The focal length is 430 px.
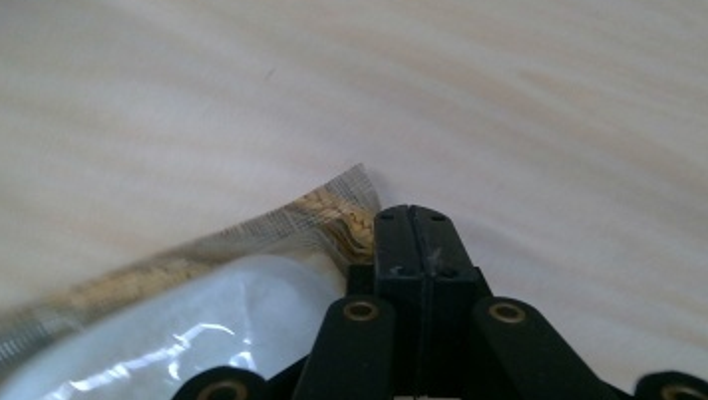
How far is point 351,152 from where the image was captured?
0.142 meters

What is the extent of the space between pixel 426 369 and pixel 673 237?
0.346ft

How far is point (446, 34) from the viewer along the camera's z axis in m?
0.158

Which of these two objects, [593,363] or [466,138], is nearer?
[593,363]

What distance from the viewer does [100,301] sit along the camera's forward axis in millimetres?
105

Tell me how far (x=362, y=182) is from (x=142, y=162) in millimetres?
70

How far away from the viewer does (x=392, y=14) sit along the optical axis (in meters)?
0.160

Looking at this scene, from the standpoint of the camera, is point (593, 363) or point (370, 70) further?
point (370, 70)

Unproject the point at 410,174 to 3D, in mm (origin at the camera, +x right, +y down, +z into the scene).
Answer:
(18, -8, 140)

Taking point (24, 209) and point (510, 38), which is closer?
point (24, 209)

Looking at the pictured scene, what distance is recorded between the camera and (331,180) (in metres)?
0.135

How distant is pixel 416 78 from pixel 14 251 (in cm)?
13.5

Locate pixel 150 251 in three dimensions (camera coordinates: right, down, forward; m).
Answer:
(-0.060, 0.015, 0.128)

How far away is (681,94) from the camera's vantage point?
5.90 inches

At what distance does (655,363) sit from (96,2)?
0.218m

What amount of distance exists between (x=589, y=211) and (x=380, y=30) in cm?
9.5

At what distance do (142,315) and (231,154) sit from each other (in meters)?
0.058

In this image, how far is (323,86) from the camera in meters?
0.149

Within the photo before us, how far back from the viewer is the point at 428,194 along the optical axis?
0.138 metres

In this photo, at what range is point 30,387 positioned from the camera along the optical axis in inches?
3.62

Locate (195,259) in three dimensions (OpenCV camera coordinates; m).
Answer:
(-0.047, 0.018, 0.129)
